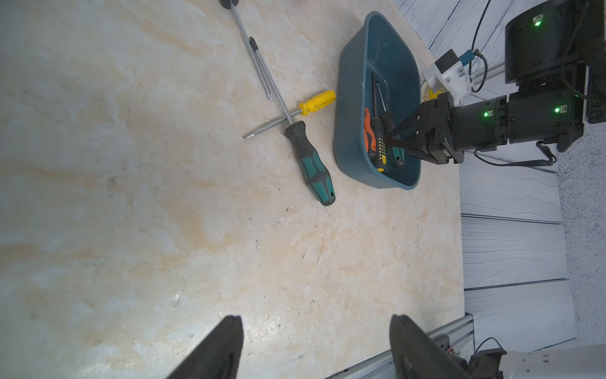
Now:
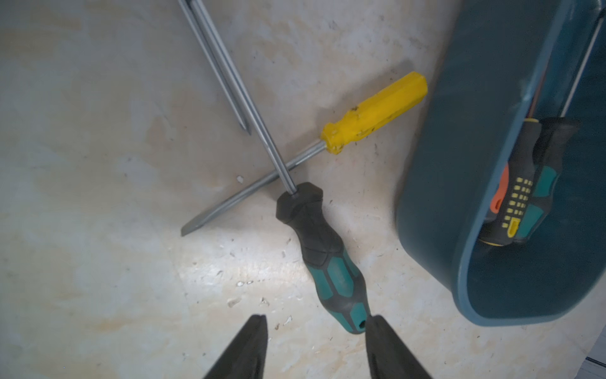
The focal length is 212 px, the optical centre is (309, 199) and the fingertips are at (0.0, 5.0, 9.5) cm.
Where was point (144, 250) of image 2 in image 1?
[225, 145]
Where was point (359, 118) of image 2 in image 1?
[313, 100]
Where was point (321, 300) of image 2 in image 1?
[309, 182]
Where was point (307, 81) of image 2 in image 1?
[290, 87]
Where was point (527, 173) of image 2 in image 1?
[381, 137]
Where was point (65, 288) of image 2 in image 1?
[187, 156]
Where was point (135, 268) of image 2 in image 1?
[220, 153]
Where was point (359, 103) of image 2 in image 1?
[311, 97]
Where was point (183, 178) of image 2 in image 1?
[244, 114]
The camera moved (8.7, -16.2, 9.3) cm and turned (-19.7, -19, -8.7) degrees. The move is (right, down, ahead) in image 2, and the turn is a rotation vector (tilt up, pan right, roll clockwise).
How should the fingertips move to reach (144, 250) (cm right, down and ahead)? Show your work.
In image 1: (225, 145)
Lens distortion: small
Corrected for the turn = (225, 145) rotated by (19.7, 19, 8.7) degrees = (308, 55)
Parallax in y = 55 - 250 = -195 px
Pixels from centre = 55 - 199 = -144 px
Depth = (focal length * move down - pixels from centre * move ahead) / parallax = (212 * (-16.2) - (-144) * 9.3) / (-195) = (-3434.4 - (-1339.2)) / (-195) = -2095.2 / (-195) = 10.7 cm
Right of the camera ≈ -8.4 cm
Down from the camera ≈ 2.4 cm
Offset = (right, down, depth) - fingertips = (-8.4, 2.4, 10.7) - (0.0, 5.0, 9.5) = (-8.4, -2.6, 1.2) cm
Is that point where the fingertips would close? no
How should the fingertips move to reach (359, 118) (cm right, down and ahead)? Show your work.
In image 1: (313, 100)
Lens distortion: small, but non-square pixels can throw off triangulation
Estimated depth ≈ 11.8 cm
Right of the camera ≈ 2.8 cm
Down from the camera ≈ -4.2 cm
Offset = (right, down, depth) - fingertips = (2.8, -4.2, 11.8) - (0.0, 5.0, 9.5) = (2.8, -9.2, 2.3) cm
Is that point where the fingertips would close? no
